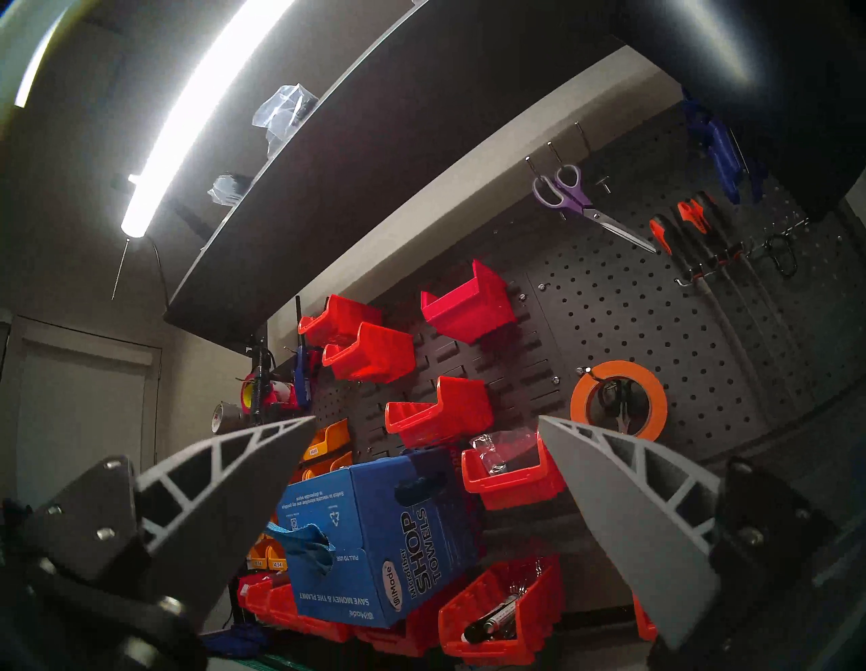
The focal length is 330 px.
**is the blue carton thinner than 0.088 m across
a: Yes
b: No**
b: No

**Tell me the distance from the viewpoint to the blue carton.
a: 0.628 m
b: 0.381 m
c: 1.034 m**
b: 0.381 m

